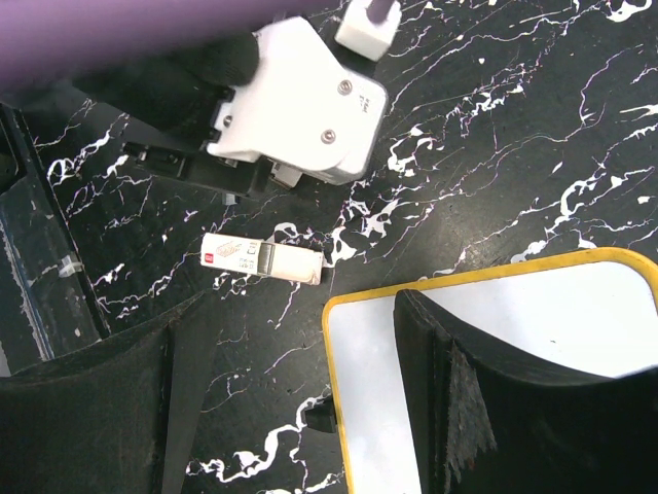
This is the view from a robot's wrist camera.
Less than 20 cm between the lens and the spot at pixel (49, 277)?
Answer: no
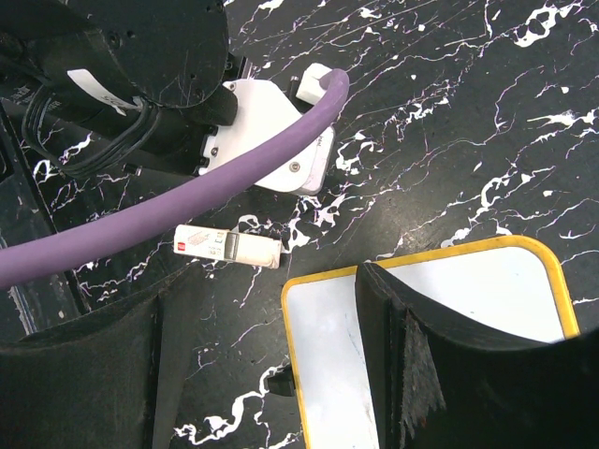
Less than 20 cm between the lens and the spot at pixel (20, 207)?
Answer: no
